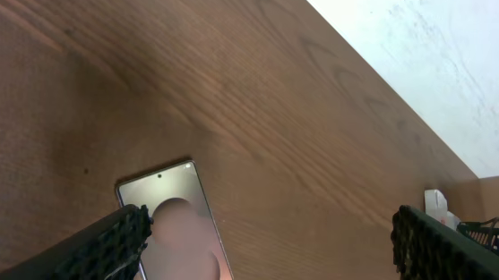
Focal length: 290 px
How much up-down offset separates the phone from the TCP's approach line in the tool frame? Measure in cm.
=> Down: 16.1cm
Does the phone lie left or right of the jaws?
=> Left
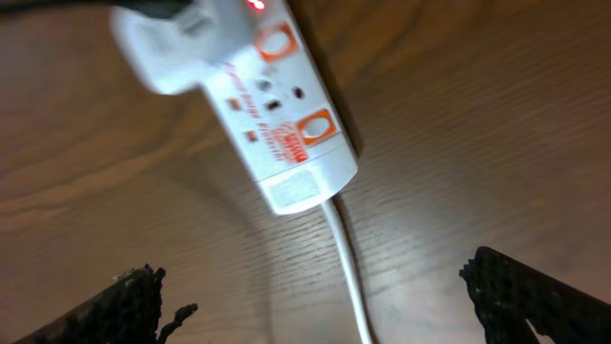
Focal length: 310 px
How much up-down offset separates the white adapter @ (230, 49) from the TCP's approach line in the tool frame? Measure in cm.
=> Up: 6.2cm
Does the white adapter @ (230, 49) lie left or right of the jaws?
=> Left
